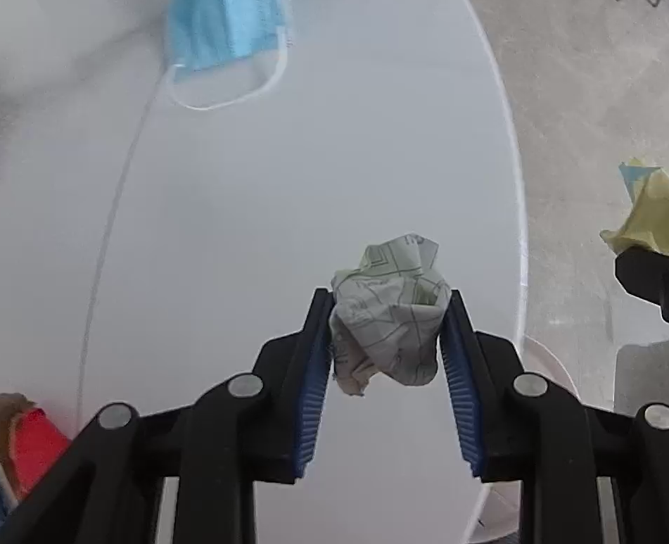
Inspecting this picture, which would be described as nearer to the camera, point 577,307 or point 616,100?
point 577,307

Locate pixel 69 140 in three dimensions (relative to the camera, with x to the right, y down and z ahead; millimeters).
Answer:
(-180, -79, 241)

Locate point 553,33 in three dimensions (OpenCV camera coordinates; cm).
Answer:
(76.8, -82.6, 121.5)

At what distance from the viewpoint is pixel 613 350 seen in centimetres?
96.4

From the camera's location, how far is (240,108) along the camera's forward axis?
249mm

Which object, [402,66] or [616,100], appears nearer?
[402,66]

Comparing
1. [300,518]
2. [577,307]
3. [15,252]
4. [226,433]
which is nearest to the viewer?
[226,433]

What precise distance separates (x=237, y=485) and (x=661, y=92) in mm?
1813

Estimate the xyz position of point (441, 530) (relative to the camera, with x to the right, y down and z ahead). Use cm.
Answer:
(5.1, 14.0, 19.7)

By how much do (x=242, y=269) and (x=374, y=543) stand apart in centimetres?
16.1

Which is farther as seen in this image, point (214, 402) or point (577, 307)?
point (577, 307)

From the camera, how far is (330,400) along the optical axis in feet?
0.698

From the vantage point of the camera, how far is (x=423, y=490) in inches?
7.95

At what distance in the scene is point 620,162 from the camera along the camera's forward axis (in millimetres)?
1100

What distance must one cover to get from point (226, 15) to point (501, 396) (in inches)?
10.35

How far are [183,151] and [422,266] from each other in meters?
0.185

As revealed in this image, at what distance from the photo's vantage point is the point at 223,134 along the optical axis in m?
0.245

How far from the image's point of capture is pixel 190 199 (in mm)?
235

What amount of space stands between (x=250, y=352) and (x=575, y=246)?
1.064 meters

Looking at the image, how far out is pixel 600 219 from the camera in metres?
1.049

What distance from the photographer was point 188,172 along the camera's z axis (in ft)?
0.782

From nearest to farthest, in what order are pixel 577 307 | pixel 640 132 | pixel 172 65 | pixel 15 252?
pixel 15 252 < pixel 172 65 < pixel 577 307 < pixel 640 132

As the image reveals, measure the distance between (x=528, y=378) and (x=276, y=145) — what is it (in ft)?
0.673
